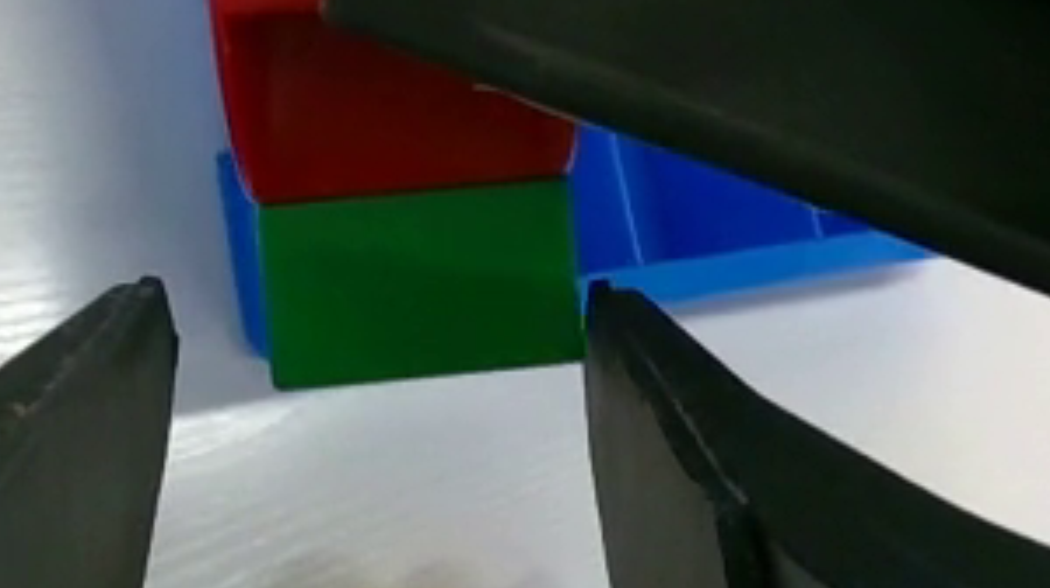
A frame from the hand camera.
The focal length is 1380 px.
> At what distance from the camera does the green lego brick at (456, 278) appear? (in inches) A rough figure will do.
5 in.
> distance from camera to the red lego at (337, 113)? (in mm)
129 mm.
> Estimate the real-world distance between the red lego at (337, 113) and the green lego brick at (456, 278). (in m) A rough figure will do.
0.02 m.
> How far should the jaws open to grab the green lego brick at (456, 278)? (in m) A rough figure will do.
0.02 m.
